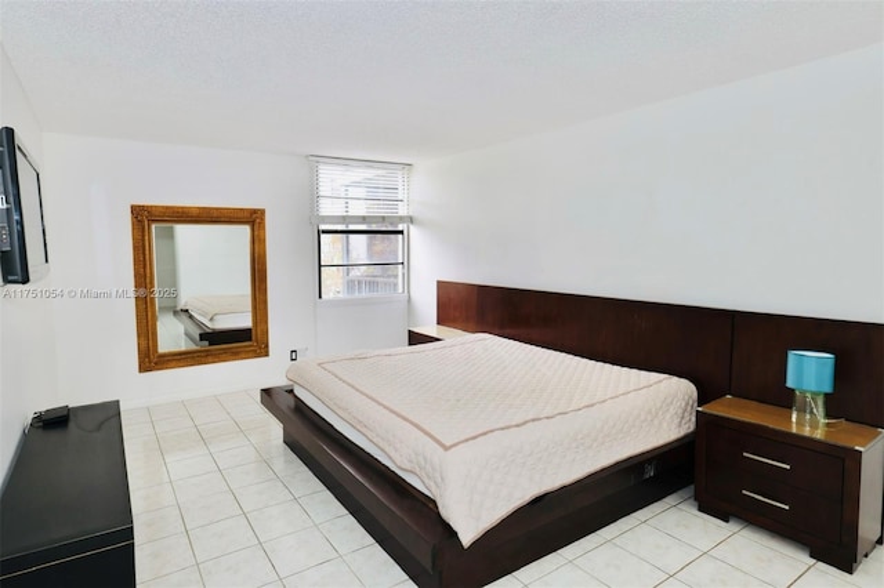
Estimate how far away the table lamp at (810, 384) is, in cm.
256.2
